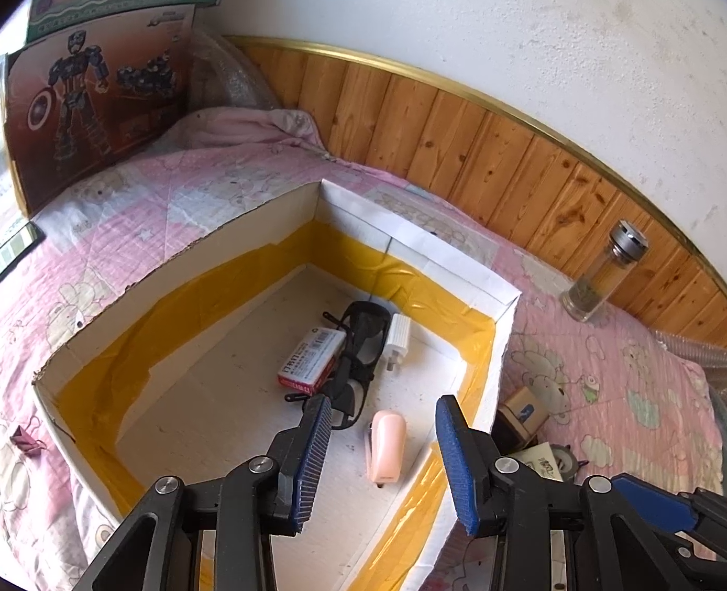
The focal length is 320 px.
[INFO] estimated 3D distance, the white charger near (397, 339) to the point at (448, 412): 0.206 m
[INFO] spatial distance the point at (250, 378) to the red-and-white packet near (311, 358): 0.061 m
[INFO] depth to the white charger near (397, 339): 0.309 m
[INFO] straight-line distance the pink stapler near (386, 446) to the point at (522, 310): 0.318 m
